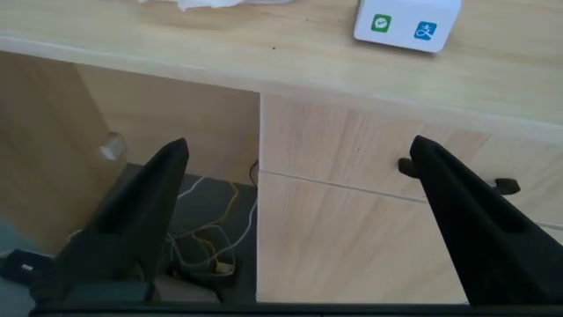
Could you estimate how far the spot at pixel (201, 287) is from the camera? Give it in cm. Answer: 105.9
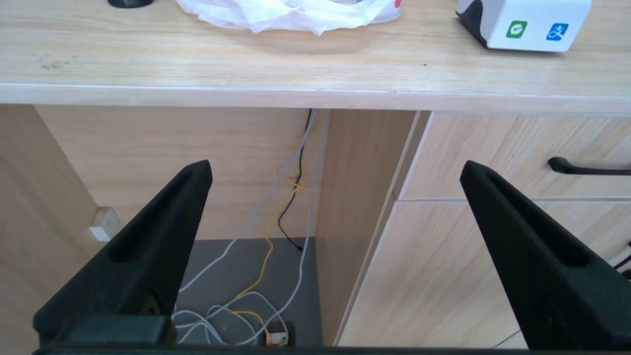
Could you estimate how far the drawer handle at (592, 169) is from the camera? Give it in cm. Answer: 35.4
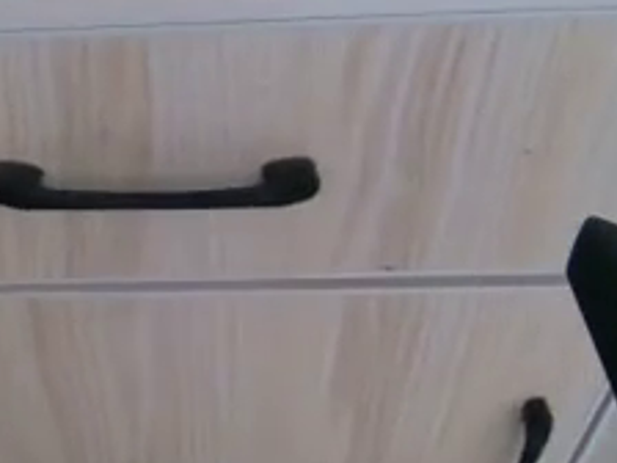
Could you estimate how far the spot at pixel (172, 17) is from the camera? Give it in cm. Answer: 32.1
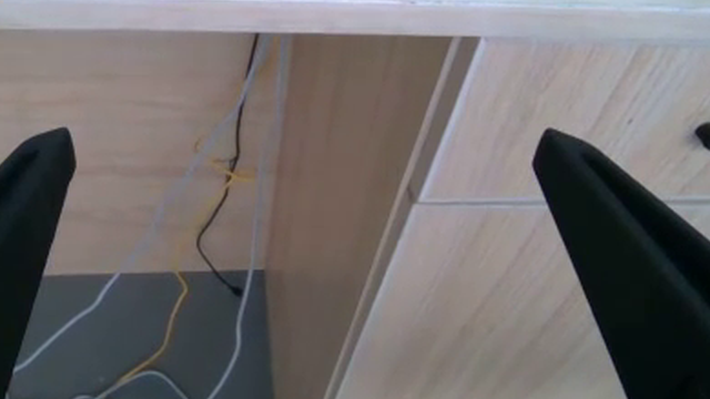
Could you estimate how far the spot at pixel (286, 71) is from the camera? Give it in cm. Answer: 85.2
